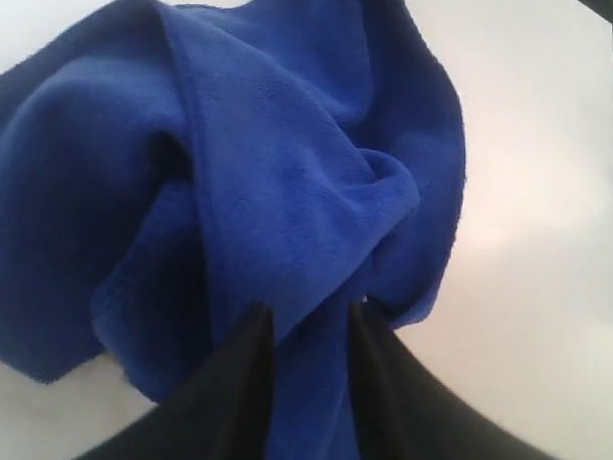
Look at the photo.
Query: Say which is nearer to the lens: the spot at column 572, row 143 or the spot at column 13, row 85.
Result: the spot at column 13, row 85
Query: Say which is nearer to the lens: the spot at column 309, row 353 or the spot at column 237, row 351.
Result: the spot at column 237, row 351
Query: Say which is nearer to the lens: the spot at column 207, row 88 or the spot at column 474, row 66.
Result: the spot at column 207, row 88
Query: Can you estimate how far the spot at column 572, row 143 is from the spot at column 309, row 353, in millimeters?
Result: approx. 291 millimetres
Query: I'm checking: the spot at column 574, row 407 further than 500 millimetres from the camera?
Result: nope
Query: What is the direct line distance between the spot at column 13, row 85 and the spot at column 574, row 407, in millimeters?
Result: approx. 281 millimetres
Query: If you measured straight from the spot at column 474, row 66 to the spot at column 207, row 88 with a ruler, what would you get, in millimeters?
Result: approx. 277 millimetres
